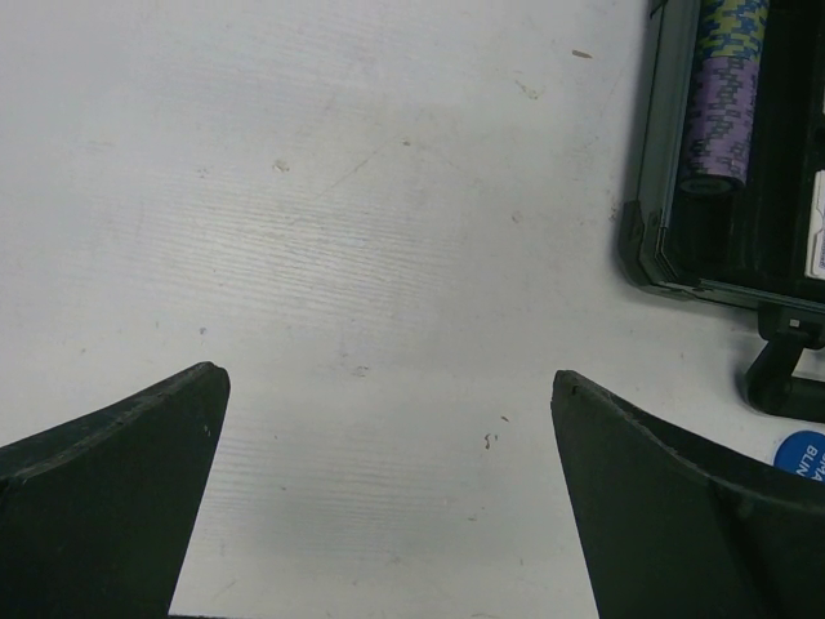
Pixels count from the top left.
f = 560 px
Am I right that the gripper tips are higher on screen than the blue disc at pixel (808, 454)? yes
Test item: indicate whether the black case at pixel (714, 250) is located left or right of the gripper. right
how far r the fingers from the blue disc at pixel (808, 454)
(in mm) 338
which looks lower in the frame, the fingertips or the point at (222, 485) the point at (222, 485)
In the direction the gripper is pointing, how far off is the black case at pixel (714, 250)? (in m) 0.154
